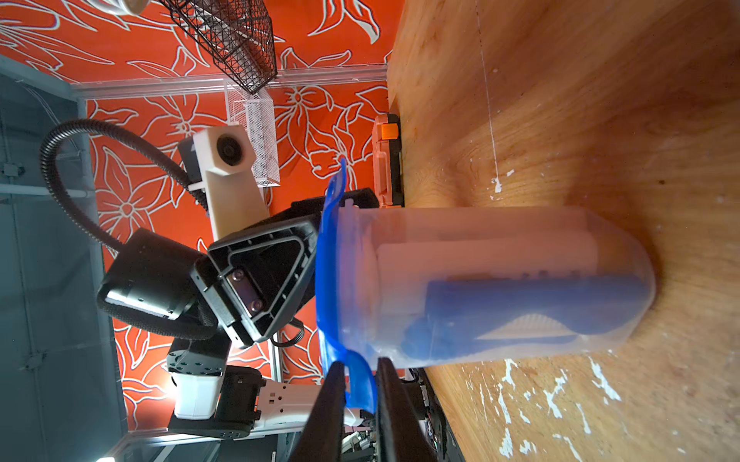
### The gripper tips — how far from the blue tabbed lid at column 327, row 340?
17 mm

